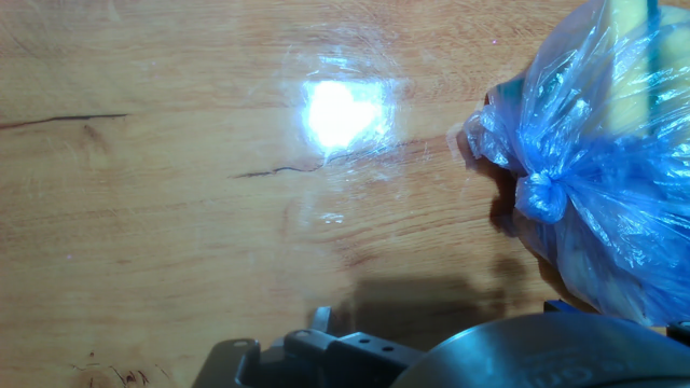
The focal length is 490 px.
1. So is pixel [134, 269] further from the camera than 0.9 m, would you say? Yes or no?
No.
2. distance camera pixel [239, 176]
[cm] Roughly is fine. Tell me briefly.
Pixel [239, 176] appears at a camera distance of 43 cm.
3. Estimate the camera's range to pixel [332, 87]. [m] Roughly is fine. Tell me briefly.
The distance between the lens and pixel [332, 87] is 0.43 m.
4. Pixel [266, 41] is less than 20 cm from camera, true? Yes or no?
No.
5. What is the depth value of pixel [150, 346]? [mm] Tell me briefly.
Measured from the camera, pixel [150, 346] is 431 mm away.
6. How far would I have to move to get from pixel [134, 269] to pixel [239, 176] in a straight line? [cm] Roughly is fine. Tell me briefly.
As the crow flies, pixel [134, 269] to pixel [239, 176] is 12 cm.
